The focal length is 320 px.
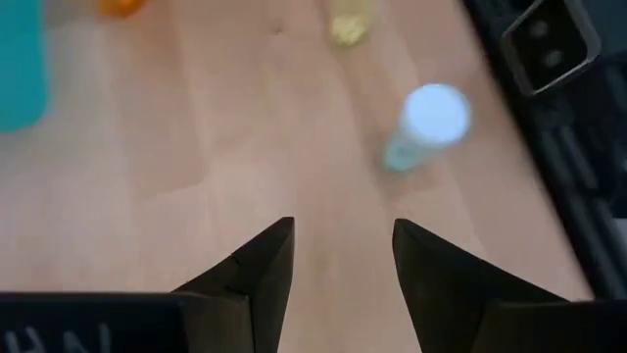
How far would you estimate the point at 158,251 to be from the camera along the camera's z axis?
0.182 meters

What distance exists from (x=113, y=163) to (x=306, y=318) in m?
0.149

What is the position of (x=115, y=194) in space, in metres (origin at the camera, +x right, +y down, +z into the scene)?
(-0.121, 0.009, 0.189)

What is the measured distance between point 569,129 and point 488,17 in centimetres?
8.9

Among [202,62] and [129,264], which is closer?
[129,264]

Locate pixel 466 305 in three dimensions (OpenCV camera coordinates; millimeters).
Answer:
(30, 25, 63)

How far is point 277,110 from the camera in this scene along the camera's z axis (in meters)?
0.200

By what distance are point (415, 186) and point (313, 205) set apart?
62 millimetres

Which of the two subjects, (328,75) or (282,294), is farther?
(328,75)

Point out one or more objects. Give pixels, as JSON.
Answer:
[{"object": "clear bottle", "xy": [424, 127]}]

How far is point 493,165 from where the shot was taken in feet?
0.628

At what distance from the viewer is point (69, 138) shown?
0.647ft

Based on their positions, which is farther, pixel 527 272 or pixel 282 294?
pixel 527 272

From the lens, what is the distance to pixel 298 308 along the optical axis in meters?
0.175

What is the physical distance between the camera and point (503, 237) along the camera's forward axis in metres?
0.182

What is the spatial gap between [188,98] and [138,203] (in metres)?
0.072

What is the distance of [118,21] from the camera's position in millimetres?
215

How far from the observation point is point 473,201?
0.613ft
